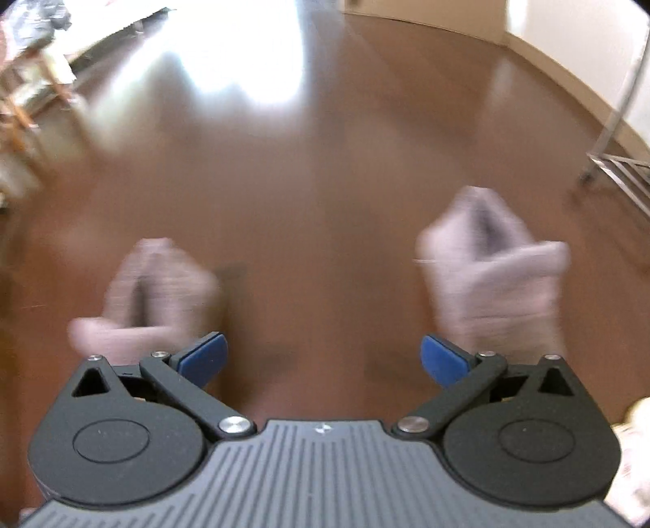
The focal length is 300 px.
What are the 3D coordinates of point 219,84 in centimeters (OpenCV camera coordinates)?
(-27.9, -47.6, 65.7)

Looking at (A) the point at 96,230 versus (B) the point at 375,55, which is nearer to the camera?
(A) the point at 96,230

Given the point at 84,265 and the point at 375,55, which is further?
the point at 375,55

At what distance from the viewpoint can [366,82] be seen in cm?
60.3

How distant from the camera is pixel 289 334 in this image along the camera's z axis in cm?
31.5

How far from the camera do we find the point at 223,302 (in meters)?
0.34

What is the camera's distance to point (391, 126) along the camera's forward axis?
499 mm

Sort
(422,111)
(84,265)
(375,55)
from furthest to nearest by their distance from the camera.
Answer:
(375,55) → (422,111) → (84,265)

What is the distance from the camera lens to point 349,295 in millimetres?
334

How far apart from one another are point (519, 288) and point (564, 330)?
5.88 inches

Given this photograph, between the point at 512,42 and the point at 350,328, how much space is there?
138.9 cm

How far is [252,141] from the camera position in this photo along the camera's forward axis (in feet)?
1.62

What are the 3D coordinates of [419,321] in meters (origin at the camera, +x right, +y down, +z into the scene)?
(0.102, 0.061, 0.313)

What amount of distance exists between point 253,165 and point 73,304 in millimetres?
369

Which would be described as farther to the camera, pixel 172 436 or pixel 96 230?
pixel 96 230

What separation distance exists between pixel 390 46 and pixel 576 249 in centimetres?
80.6

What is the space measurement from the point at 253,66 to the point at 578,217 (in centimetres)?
86.2

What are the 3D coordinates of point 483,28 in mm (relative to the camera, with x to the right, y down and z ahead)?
(696, -1042, 876)

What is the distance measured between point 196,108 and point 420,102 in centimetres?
50.3

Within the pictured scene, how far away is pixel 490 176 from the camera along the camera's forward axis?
16.81 inches

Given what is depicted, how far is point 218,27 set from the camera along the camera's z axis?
3.693ft

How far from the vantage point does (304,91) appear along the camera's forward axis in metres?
0.58

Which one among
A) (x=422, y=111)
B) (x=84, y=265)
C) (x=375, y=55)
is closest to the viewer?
(x=84, y=265)
